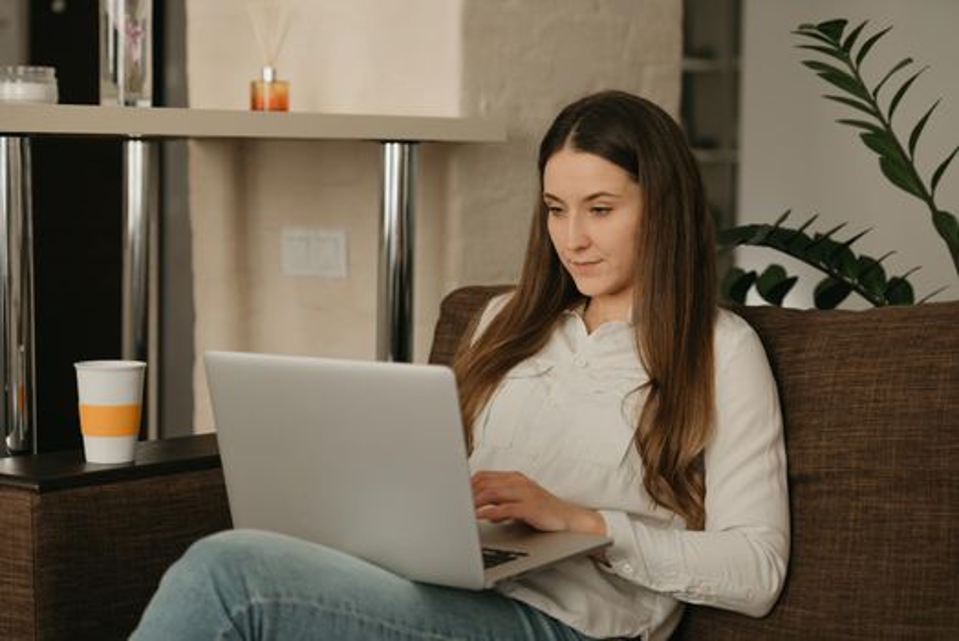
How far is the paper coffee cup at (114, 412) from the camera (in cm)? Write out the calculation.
Edges: (109, 360), (109, 465)
Real span ≈ 13.4 cm
Span in pixels = 465 - 360 = 105 px
Focal length ≈ 1730 px
Depth = focal length × real span / span in pixels = 1730 × 13.4 / 105 = 220.8 cm
